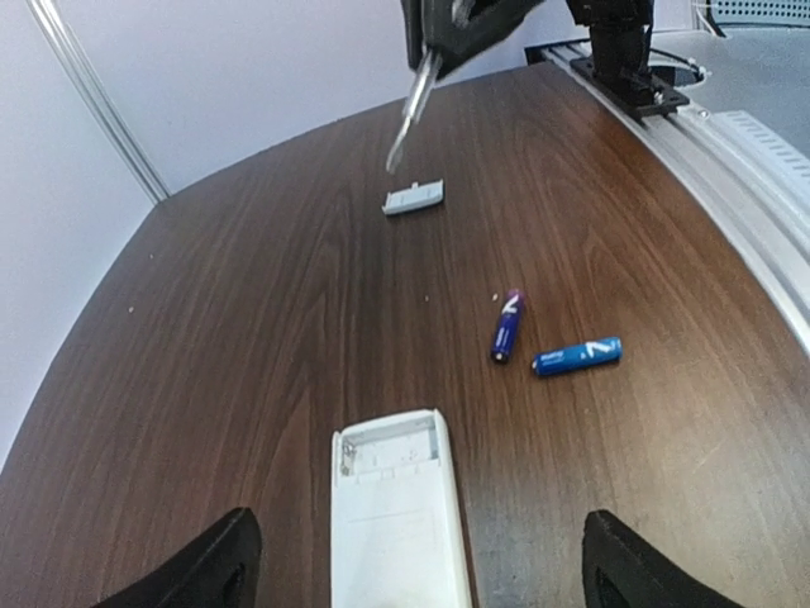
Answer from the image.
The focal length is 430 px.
- How far to the side of the end effector does the battery @ 591,354 lie? A rough figure will do.
- Right 80 millimetres.
- Robot self-check: advance 50 millimetres in gripper direction; still short of the battery @ 591,354? Yes or no?
- Yes.
